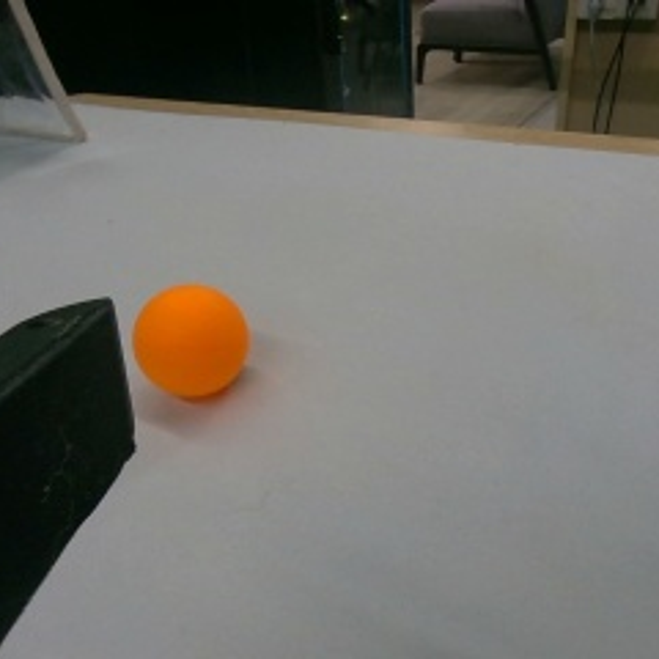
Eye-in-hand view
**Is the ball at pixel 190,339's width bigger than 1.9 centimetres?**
Yep

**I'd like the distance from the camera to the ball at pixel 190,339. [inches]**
7.9 inches or so.

